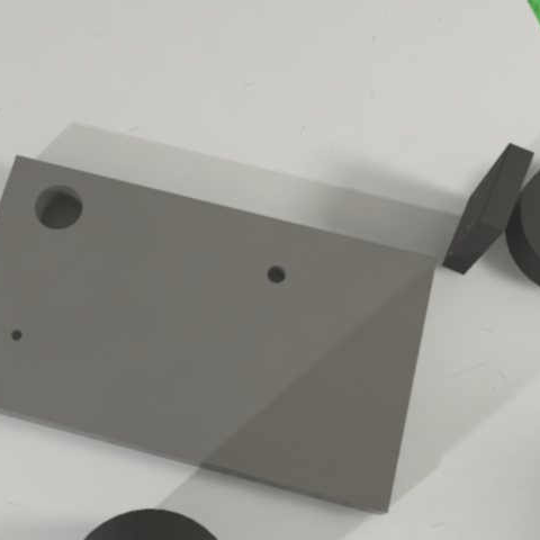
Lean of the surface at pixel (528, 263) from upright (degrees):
0
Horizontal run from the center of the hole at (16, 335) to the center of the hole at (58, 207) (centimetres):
5.3
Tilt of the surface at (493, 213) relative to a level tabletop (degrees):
0
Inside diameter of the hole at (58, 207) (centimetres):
1.9
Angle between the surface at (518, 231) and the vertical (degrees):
1
